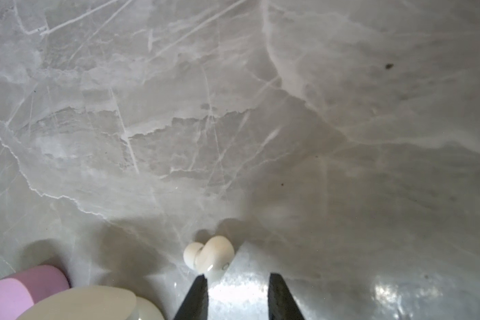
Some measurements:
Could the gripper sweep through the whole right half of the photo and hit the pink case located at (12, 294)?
No
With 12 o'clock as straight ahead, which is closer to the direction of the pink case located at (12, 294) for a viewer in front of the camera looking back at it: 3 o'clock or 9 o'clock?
3 o'clock
